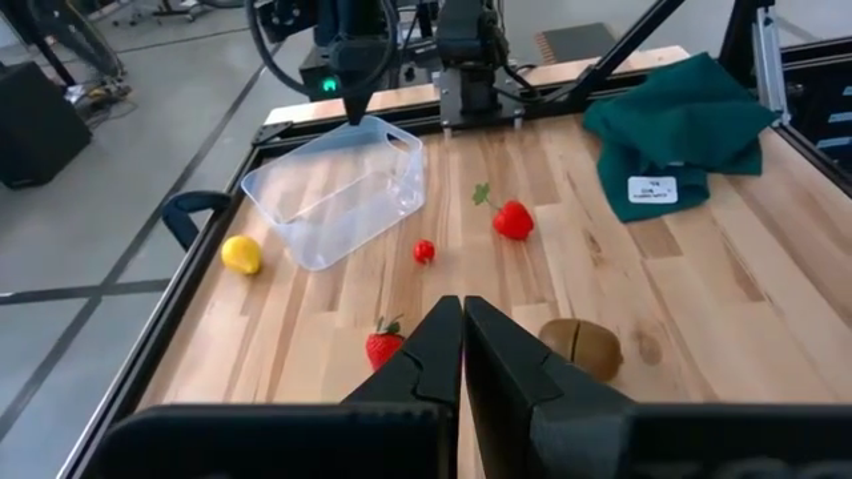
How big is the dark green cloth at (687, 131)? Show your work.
Actual span: about 20.3 cm
Edges: (599, 176), (754, 99)
Span in pixels = sqrt((754 - 599)^2 + (176 - 99)^2) = 173 px
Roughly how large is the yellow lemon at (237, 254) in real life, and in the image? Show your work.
Actual span: about 4.3 cm
Edges: (221, 254), (260, 254)
Span in pixels = 260 - 221 = 39 px
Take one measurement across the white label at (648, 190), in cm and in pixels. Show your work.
Actual span: about 5.2 cm
Edges: (629, 190), (676, 190)
Span in pixels = 676 - 629 = 47 px
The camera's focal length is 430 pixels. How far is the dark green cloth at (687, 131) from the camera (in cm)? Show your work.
Distance from the camera = focal length * actual span / span in pixels = 430 * 20.3 / 173 = 50.5 cm
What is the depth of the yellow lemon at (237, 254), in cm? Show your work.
Distance from the camera = focal length * actual span / span in pixels = 430 * 4.3 / 39 = 47.4 cm
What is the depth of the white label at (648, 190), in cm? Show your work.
Distance from the camera = focal length * actual span / span in pixels = 430 * 5.2 / 47 = 47.6 cm
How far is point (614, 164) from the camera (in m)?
0.538
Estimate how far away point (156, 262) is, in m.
2.002
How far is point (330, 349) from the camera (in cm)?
42.2
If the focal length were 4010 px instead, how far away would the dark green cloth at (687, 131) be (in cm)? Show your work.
Distance from the camera = focal length * actual span / span in pixels = 4010 * 20.3 / 173 = 470.5 cm
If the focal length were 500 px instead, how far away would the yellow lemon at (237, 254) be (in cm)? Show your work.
Distance from the camera = focal length * actual span / span in pixels = 500 * 4.3 / 39 = 55.1 cm
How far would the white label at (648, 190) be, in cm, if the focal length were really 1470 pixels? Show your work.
Distance from the camera = focal length * actual span / span in pixels = 1470 * 5.2 / 47 = 162.6 cm
